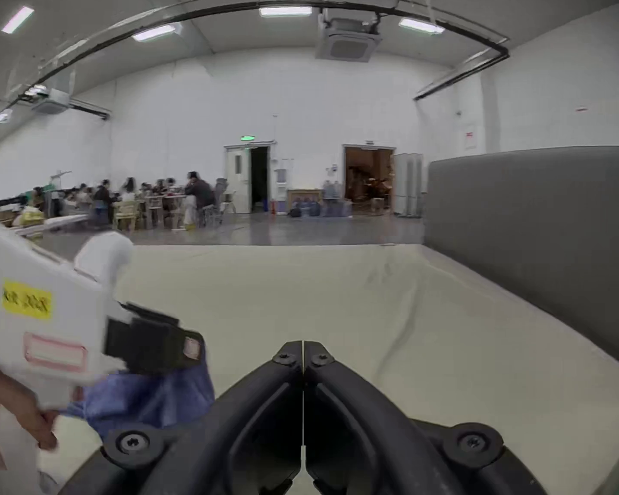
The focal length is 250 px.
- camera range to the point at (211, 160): 21.9 ft.
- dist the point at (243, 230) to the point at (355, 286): 14.2 ft.
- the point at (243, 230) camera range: 16.0 ft.
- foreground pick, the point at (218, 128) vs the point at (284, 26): The point at (284, 26).
